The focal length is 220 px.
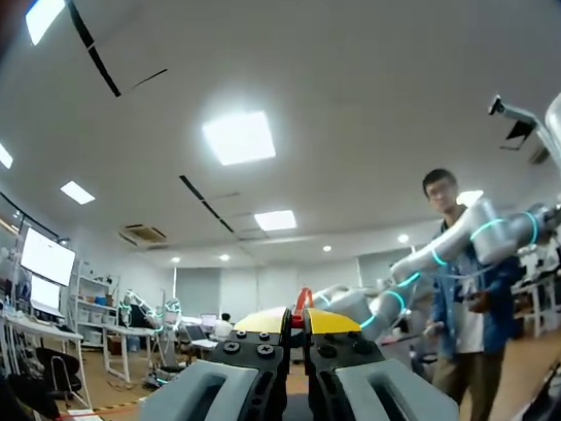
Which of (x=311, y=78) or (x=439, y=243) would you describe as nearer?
(x=439, y=243)

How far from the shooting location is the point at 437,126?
1.725 meters

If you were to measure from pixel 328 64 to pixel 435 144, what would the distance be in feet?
5.347

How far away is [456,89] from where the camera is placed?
126.6cm

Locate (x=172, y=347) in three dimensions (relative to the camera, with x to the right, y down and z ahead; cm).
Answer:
(-152.4, 183.0, 227.4)

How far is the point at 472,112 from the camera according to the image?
56.79 inches

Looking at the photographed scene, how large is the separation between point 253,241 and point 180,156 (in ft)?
8.063

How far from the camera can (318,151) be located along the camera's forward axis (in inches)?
86.50

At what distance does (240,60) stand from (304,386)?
3.814 meters

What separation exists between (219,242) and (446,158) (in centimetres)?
420.4

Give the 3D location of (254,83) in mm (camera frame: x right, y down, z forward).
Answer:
(-217, -975, 1475)

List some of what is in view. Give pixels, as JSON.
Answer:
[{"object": "red tape", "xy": [301, 304]}]

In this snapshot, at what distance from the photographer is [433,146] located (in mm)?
2014

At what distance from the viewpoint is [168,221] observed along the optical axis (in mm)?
3416

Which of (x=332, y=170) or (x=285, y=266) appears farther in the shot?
(x=285, y=266)

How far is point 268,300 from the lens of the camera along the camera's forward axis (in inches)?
204.23

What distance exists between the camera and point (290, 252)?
475.2 cm

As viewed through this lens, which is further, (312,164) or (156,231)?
(156,231)
